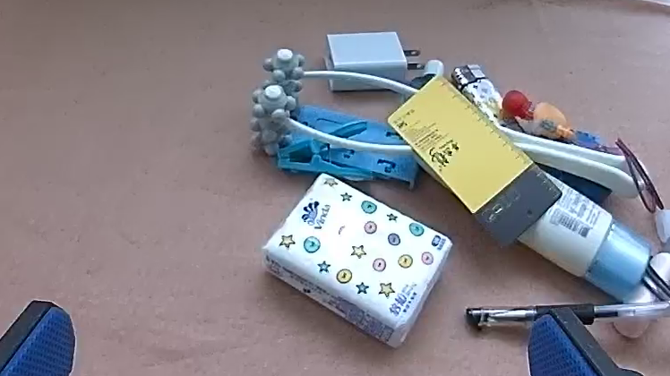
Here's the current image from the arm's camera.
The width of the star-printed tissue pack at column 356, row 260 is 7.4 cm.
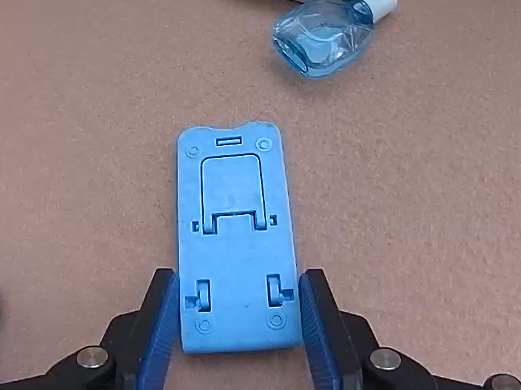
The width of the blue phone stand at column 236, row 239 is 3.7 cm.
